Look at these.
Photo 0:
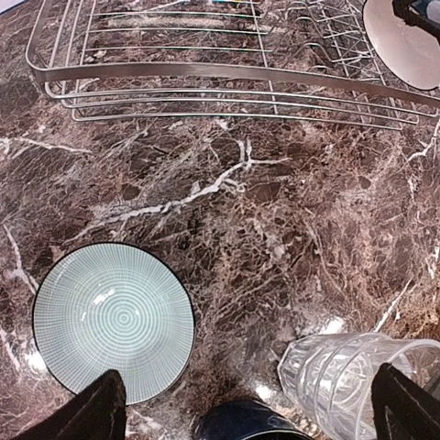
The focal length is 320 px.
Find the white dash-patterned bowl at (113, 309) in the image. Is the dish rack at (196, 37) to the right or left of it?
Right.
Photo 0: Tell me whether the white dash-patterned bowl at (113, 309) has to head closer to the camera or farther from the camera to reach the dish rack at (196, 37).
Farther.
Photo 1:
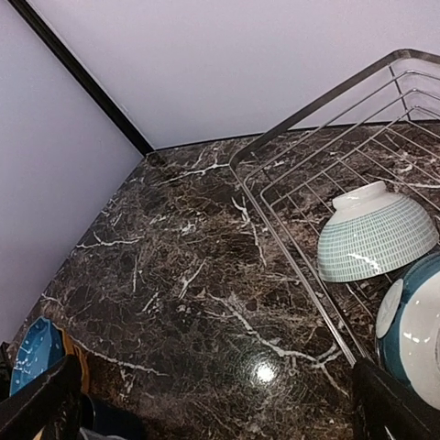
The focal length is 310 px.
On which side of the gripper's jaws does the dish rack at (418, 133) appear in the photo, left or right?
Right.
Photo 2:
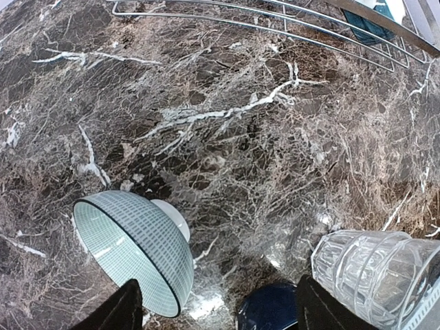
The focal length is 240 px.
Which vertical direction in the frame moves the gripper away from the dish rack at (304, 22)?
Down.
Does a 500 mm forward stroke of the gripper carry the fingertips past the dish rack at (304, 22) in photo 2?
Yes.
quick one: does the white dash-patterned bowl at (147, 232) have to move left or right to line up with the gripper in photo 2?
Right.
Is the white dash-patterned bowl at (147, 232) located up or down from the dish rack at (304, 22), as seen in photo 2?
Down.
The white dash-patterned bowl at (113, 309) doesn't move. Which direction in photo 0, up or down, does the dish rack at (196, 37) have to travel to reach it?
Down.
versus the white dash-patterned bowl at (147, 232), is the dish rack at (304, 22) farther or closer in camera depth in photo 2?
Farther.
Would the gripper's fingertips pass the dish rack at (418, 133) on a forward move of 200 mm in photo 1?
No.
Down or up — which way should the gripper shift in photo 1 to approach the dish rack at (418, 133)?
Up.
